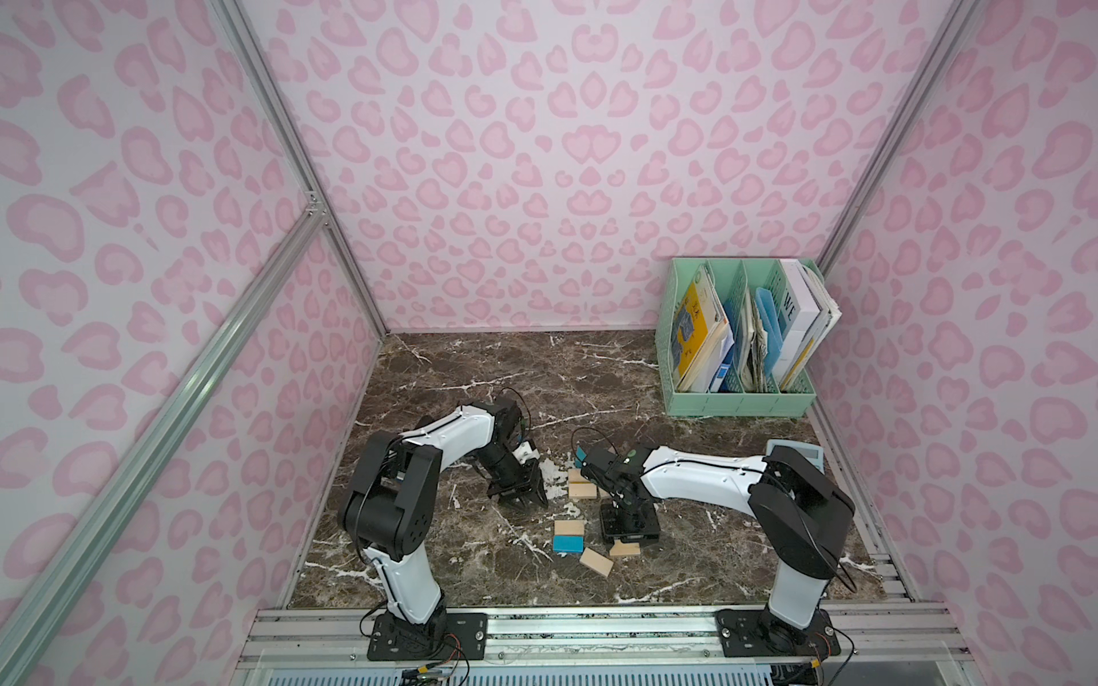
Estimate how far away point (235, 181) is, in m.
0.741
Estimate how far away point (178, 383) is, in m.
0.618
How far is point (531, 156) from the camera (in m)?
0.915
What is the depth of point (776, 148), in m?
0.896
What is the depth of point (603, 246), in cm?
107.3
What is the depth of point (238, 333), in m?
0.696
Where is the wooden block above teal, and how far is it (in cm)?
(562, 527), 86.8 cm
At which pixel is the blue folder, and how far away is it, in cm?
(770, 320), 90.4 cm
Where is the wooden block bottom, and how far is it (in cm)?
(600, 563), 82.3 cm
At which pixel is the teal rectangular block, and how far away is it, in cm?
(561, 543), 85.5 cm
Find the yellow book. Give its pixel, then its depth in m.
(700, 319), 0.971 m
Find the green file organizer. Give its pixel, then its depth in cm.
(741, 335), 94.0 cm
